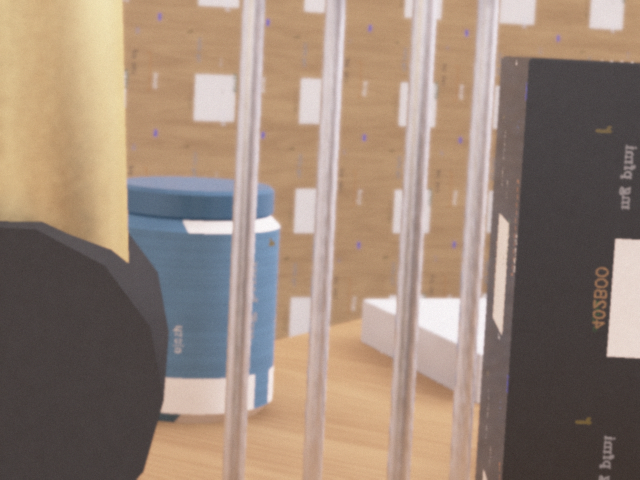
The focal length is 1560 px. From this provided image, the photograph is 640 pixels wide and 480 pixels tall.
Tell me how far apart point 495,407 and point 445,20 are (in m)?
3.42

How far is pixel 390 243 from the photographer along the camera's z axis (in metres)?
3.77

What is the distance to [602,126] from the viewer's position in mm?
360

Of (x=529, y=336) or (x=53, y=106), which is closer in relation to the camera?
(x=529, y=336)

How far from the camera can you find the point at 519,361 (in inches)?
14.45

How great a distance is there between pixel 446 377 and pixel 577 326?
1.724ft

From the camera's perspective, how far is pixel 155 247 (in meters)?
0.76

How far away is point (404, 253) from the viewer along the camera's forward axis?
559 millimetres

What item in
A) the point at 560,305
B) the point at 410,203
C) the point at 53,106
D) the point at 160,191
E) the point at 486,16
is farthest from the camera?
the point at 160,191

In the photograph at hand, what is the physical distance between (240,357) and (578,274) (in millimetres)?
243

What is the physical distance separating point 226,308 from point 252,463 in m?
0.09

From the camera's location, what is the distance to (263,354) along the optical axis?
791mm

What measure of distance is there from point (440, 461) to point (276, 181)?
9.580ft

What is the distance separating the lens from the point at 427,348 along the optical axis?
913 mm

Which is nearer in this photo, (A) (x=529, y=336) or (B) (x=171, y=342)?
(A) (x=529, y=336)

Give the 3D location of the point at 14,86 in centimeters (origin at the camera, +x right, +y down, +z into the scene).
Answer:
(-7.5, -3.8, 38.5)

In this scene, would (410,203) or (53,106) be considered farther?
(410,203)

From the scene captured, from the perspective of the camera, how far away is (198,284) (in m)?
0.76

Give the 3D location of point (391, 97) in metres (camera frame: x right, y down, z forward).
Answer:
(0.170, -0.340, 3.722)

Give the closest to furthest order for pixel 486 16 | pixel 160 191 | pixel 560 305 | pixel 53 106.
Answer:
pixel 560 305
pixel 53 106
pixel 486 16
pixel 160 191

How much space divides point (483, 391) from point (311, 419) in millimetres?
251

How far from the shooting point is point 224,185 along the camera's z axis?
799 mm

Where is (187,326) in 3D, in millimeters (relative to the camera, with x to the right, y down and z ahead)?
(-65, 42, 766)
